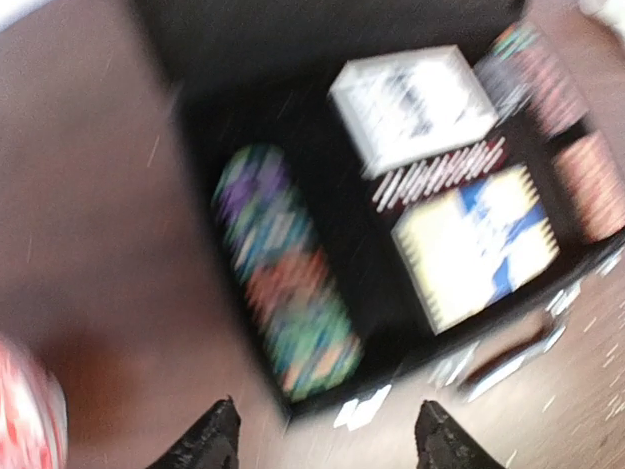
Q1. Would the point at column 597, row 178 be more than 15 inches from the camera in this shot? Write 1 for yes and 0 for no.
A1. 0

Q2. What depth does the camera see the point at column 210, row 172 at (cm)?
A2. I'd estimate 18.5 centimeters.

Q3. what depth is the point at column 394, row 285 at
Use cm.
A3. Estimated at 18.1 centimeters.

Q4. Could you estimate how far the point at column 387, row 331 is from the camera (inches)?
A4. Roughly 6.9 inches from the viewpoint.

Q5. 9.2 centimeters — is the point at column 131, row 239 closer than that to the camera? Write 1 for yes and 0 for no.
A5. 0

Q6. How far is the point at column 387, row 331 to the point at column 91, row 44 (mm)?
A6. The distance is about 351 millimeters.

